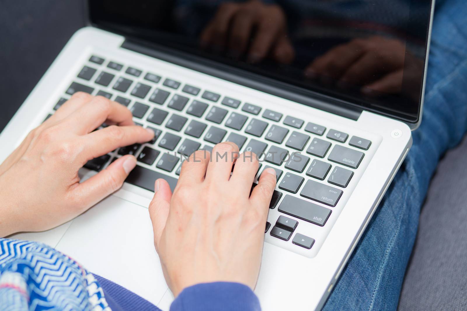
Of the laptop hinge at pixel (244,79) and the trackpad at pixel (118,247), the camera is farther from the laptop hinge.
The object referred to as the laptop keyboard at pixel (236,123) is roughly 26.4 cm long.
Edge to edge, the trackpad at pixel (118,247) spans 9.6 cm.
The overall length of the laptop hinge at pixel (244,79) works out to 23.8 cm.
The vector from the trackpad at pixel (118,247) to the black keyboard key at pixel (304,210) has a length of 15.9 cm.
